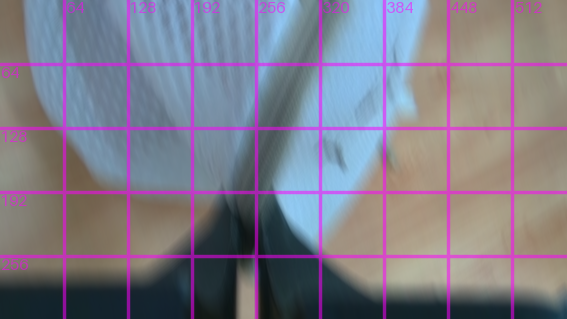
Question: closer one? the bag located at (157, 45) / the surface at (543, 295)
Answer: bag located at (157, 45)

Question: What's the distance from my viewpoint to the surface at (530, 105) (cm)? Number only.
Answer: 32.6

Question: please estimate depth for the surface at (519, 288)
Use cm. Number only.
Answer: 34.3

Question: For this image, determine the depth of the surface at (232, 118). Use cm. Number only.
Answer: 10.7

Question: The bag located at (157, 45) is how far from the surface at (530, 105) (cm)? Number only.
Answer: 29.8

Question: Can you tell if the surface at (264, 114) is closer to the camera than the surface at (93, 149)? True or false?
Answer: True

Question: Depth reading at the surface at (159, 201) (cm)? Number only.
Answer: 20.5

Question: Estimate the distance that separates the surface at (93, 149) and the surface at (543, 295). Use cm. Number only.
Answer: 35.2

